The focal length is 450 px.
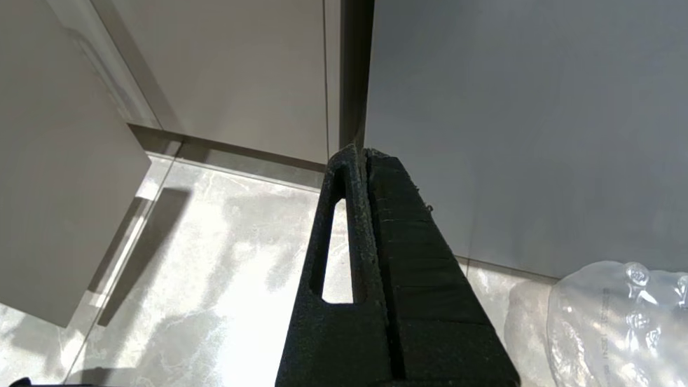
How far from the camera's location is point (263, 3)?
1.713ft

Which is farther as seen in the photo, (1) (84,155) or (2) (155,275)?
(2) (155,275)

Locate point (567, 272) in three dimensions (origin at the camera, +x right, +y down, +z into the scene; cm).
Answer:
(39.6, 14.0, 81.8)

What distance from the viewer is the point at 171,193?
2.957 ft

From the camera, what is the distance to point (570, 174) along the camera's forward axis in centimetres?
54.7

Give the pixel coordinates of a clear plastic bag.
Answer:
(656,340)

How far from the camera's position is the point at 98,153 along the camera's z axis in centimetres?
67.6

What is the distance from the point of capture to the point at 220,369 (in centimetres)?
78.7

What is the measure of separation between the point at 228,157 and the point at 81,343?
1.429 feet

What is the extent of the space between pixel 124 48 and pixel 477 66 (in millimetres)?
519

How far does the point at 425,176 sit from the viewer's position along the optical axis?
2.101 ft

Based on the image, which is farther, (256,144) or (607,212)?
(256,144)

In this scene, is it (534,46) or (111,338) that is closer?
(534,46)

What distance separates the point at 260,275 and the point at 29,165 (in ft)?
1.393

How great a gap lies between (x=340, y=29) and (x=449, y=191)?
0.906ft

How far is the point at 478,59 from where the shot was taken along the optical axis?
42.1 centimetres

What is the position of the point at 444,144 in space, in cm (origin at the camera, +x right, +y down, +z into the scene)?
(12.2, -6.1, 55.5)

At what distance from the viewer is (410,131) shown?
549 mm
